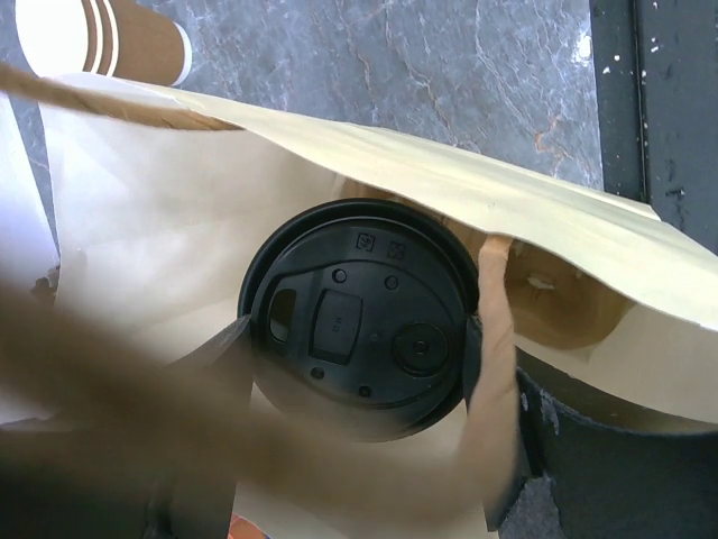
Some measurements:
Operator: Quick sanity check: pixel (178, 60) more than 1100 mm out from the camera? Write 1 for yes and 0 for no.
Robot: 0
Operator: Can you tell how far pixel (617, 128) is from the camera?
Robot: I'd say 296 mm.
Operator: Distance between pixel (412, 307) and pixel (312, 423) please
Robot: I'd say 51 mm.
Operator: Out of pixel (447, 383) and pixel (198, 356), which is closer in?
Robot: Pixel (198, 356) is the nearer one.
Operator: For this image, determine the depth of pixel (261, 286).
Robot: I'd say 145 mm.
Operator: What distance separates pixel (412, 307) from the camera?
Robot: Roughly 141 mm.
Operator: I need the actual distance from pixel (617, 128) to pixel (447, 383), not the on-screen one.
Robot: Close to 250 mm.
